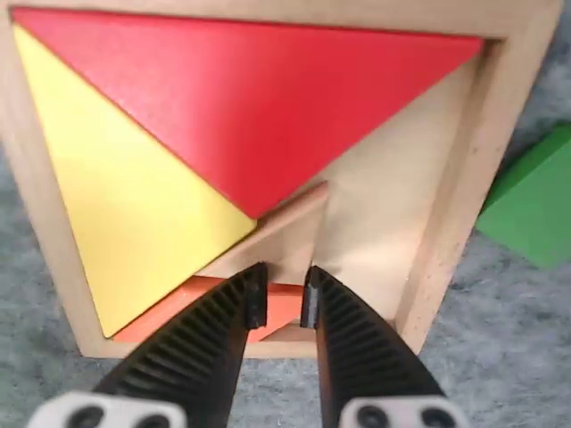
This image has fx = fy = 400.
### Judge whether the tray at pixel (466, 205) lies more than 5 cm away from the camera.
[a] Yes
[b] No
a

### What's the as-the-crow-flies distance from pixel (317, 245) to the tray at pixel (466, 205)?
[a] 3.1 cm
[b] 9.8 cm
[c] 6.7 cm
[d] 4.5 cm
d

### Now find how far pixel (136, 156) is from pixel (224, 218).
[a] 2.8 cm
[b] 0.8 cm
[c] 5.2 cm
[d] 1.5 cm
a

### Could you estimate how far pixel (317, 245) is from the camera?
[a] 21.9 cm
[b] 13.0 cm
b

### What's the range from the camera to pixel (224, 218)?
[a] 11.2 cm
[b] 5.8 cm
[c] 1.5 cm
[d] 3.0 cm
a

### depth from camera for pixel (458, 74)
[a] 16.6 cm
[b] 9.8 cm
b

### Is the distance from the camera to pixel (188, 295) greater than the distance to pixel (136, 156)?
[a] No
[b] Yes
b

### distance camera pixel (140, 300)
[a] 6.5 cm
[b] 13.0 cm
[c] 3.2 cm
b

